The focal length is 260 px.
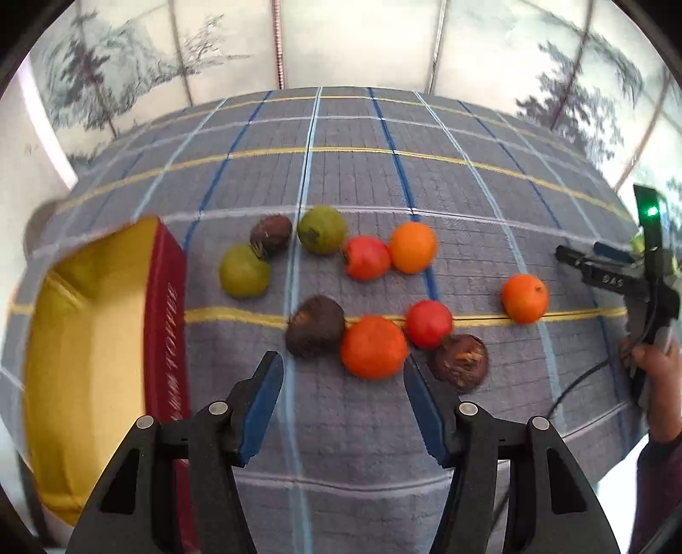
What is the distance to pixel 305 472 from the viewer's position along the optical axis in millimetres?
124

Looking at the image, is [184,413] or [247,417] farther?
[184,413]

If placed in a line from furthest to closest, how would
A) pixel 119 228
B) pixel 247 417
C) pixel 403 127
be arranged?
pixel 403 127 > pixel 119 228 > pixel 247 417

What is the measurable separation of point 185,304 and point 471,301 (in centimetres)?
22.1

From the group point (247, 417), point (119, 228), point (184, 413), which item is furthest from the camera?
point (119, 228)

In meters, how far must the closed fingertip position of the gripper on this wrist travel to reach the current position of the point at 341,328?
0.021

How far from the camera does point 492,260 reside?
0.677 ft

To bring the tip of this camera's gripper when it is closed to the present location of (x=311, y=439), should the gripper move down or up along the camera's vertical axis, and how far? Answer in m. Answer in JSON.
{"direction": "down", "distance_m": 0.053}

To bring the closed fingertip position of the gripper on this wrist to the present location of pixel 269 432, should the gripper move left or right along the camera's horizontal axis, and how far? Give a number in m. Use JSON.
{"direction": "left", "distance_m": 0.043}

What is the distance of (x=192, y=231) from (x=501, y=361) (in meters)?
0.284

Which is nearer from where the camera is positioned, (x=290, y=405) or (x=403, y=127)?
(x=290, y=405)

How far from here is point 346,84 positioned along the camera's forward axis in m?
0.664

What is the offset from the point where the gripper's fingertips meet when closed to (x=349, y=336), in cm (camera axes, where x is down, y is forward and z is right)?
(-0.8, 1.5, 0.4)

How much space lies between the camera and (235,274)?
0.162 metres

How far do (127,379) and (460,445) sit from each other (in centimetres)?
21.6

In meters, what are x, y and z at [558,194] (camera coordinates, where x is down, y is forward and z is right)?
(-0.145, 0.281, 0.332)

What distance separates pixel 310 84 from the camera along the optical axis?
0.658m

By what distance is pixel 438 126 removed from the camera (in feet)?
1.125

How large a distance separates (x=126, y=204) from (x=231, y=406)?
0.335m

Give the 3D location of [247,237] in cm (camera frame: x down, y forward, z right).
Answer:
(-4.3, 21.1, -8.0)

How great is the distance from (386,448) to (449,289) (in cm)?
12.3

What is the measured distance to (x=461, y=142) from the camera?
0.321 meters

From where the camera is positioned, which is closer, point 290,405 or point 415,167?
point 290,405

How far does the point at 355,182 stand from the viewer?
0.251 meters

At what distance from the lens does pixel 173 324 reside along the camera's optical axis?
0.152 m

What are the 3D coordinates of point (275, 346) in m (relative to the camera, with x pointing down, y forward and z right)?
(0.037, 0.163, -0.043)

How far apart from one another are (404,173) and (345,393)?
23.0cm
